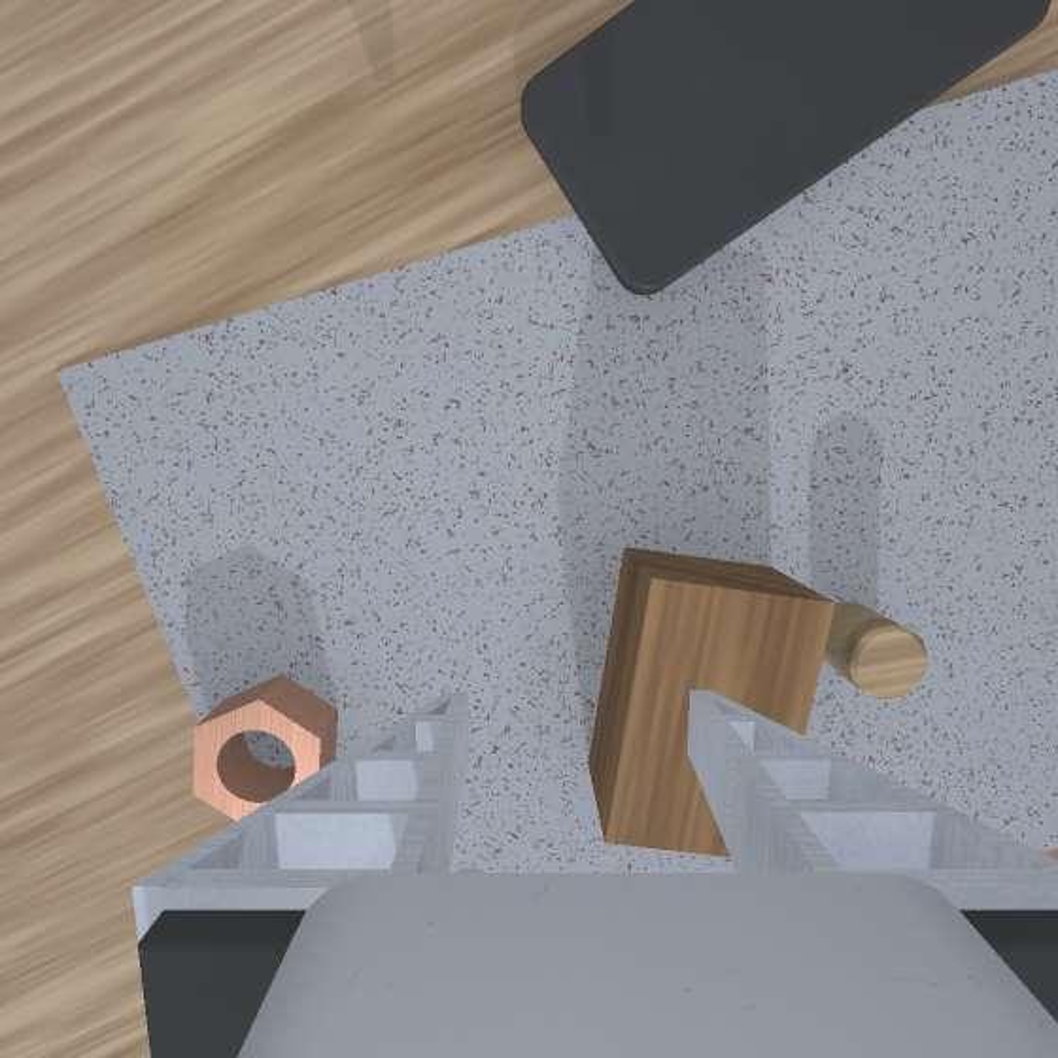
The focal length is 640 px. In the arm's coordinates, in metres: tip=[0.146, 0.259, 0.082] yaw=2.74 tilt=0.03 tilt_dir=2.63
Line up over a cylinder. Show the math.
Cylinder: at (873, 650)
Where the gripper would land: (557, 621)
Error right in the image ≈ 0.091 m
Error up in the image ≈ 0.000 m
Image right, in the arm's axes = (cos(yaw), sin(yaw)) = (cos(2.74), sin(2.74)) = (-0.920, 0.391)
Image up, in the arm's axes = (-sin(yaw), cos(yaw)) = (-0.391, -0.920)
Move = error right × image right + error up × image up = 0.091 × (-0.920, 0.391) + 0.000 × (-0.391, -0.920) = (-0.084, 0.036) m
New position = tip + move = (0.146, 0.259) + (-0.084, 0.036) = (0.062, 0.295) m
Distance to move = √((-0.084)² + 0.036²) = 0.091 m
Lined up already (within 0.02 m)? 0.091 ≥ 0.02, so no
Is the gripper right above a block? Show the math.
Block: at (677, 652)
Where the gripper would land: (557, 621)
Error right in the image ≈ 0.029 m
Error up in the image ≈ 0.005 m (measured in the arm's xy plane; from this camera angle, the point appears below the landing spot)
Image right, in the arm's axes = (cos(yaw), sin(yaw)) = (cos(2.74), sin(2.74)) = (-0.920, 0.391)
Image up, in the arm's axes = (-sin(yaw), cos(yaw)) = (-0.391, -0.920)
Move = error right × image right + error up × image up = 0.029 × (-0.920, 0.391) + 0.005 × (-0.391, -0.920) = (-0.029, 0.007) m
New position = tip + move = (0.146, 0.259) + (-0.029, 0.007) = (0.117, 0.266) m
Distance to move = √((-0.029)² + 0.007²) = 0.030 m
Lined up (within 0.02 m)? 0.030 ≥ 0.02, so no
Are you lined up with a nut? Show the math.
Nut: at (238, 767)
Where the gripper would land: (557, 621)
Error right in the image ≈ -0.105 m
Error up in the image ≈ -0.045 m
Image right, in the arm's axes = (cos(yaw), sin(yaw)) = (cos(2.74), sin(2.74)) = (-0.920, 0.391)
Image up, in the arm's axes = (-sin(yaw), cos(yaw)) = (-0.391, -0.920)
Move = error right × image right + error up × image up = -0.105 × (-0.920, 0.391) + (-0.045) × (-0.391, -0.920) = (0.114, 0.000) m
New position = tip + move = (0.146, 0.259) + (0.114, 0.000) = (0.260, 0.259) m
Distance to move = √(0.114² + 0.000²) = 0.114 m
Lined up (within 0.02 m)? 0.114 ≥ 0.02, so no
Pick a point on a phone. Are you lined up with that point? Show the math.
Phone: at (739, 110)
Where the gripper would land: (557, 621)
Error right in the image ≈ 0.051 m
Error up in the image ≈ 0.153 m
Image right, in the arm's axes = (cos(yaw), sin(yaw)) = (cos(2.74), sin(2.74)) = (-0.920, 0.391)
Image up, in the arm's axes = (-sin(yaw), cos(yaw)) = (-0.391, -0.920)
Move = error right × image right + error up × image up = 0.051 × (-0.920, 0.391) + 0.153 × (-0.391, -0.920) = (-0.107, -0.121) m
New position = tip + move = (0.146, 0.259) + (-0.107, -0.121) = (0.039, 0.138) m
Distance to move = √((-0.107)² + (-0.121)²) = 0.162 m
Lined up (within 0.02 m)? 0.162 ≥ 0.02, so no
